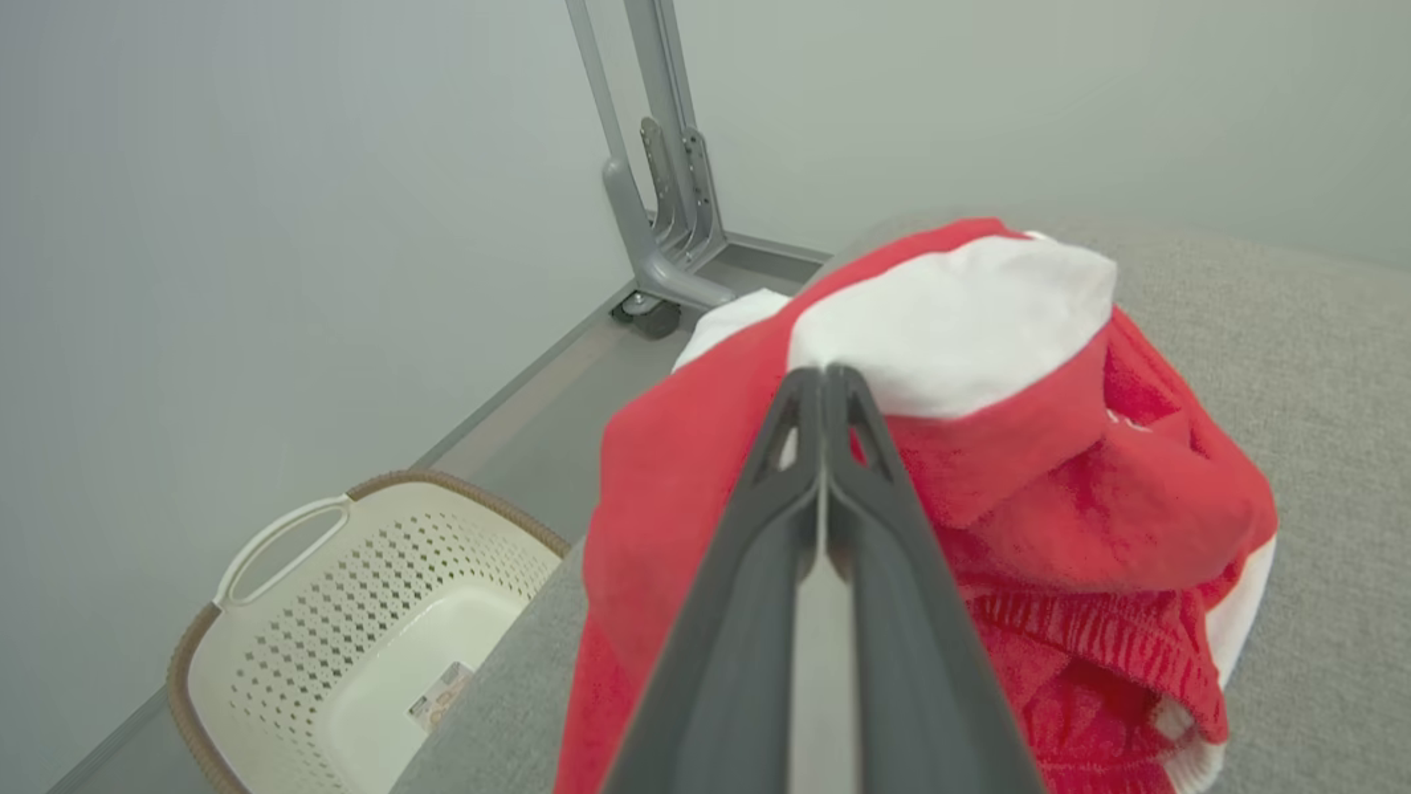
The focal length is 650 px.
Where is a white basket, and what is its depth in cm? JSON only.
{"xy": [310, 658], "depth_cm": 54.6}
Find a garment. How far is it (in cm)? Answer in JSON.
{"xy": [1095, 496], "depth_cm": 14.6}
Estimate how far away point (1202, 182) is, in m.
0.627
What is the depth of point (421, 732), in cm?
54.7
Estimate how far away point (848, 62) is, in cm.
72.5
